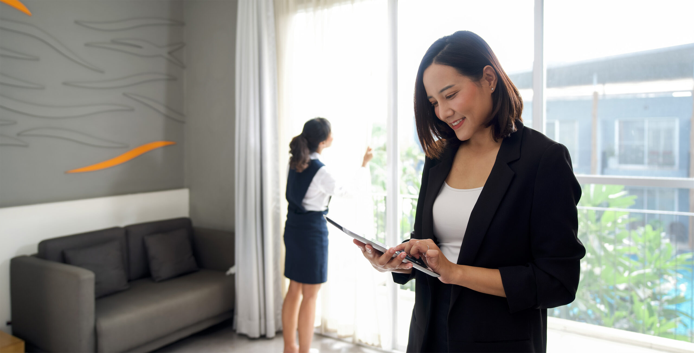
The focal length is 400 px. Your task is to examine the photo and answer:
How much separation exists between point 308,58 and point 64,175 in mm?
2127

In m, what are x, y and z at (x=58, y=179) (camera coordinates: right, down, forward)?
(-2.24, 0.02, 3.10)

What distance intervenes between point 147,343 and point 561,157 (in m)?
2.86

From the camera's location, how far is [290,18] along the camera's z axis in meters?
3.17

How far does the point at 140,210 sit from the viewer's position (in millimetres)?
3631

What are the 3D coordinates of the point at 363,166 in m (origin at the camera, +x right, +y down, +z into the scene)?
(0.12, -0.07, 2.84)

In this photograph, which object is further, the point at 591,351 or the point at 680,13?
the point at 591,351

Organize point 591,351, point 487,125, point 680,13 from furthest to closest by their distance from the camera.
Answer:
point 591,351 → point 680,13 → point 487,125

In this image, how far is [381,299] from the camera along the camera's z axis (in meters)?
3.02

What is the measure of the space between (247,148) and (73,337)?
1697 millimetres

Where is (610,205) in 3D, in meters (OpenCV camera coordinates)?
(1.96, 0.22, 2.97)

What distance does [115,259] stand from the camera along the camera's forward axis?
3.01 metres

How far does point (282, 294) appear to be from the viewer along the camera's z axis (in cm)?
337

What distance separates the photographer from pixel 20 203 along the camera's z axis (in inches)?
114

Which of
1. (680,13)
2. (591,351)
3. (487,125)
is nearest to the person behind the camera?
(487,125)

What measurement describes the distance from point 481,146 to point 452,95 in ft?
0.60

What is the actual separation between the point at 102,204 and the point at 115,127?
0.67 m

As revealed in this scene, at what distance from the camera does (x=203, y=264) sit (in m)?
3.65

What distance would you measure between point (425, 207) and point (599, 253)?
2.50 metres

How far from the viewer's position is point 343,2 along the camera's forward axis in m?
2.96

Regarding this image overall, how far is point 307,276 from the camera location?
276 centimetres

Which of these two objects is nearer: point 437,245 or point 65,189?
point 437,245
